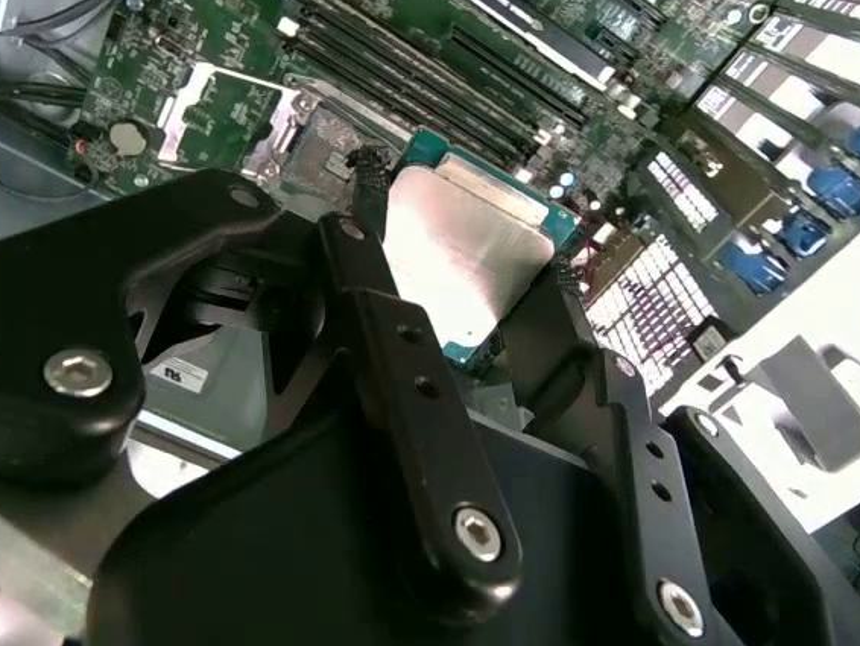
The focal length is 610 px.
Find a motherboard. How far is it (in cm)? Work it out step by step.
Location: (278, 46)
Edges: (99, 63), (722, 63)
Apparent size = 722 - 99 = 623 px
Real size ~ 33.8 cm
Depth = focal length * real size / apparent size = 610 * 33.8 / 623 = 33.1 cm
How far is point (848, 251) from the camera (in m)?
0.206
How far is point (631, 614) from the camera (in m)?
0.065
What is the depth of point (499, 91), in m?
0.329
